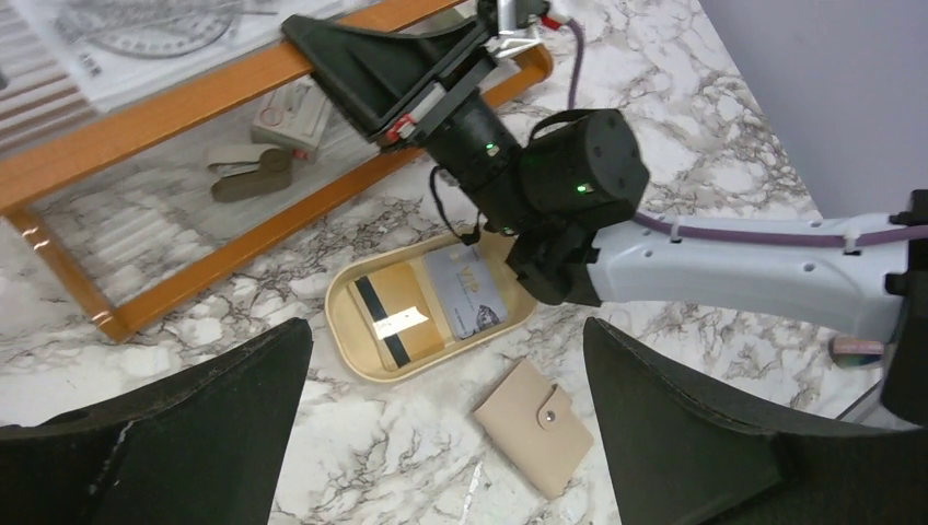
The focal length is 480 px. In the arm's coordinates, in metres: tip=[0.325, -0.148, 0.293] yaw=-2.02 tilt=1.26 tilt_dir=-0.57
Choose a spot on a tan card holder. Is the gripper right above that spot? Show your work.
Tan card holder: at (540, 434)
Where the gripper would land: (345, 406)
Gap right in the image ≈ 0.172 m
Gap up in the image ≈ -0.023 m
Image right, in the arm's axes = (cos(yaw), sin(yaw)) = (cos(-2.02), sin(-2.02)) = (-0.434, -0.901)
Image up, in the arm's axes = (-sin(yaw), cos(yaw)) = (0.901, -0.434)
Move = gap right * image right + gap up * image up = 0.172 * (-0.434, -0.901) + (-0.023) * (0.901, -0.434) = (-0.095, -0.145) m
Target = tip + move = (0.325, -0.148) + (-0.095, -0.145) = (0.230, -0.293) m
Length of the move = sqrt((-0.095)^2 + (-0.145)^2) = 0.173 m
Lined up (within 0.02 m)? 0.173 >= 0.02, so no
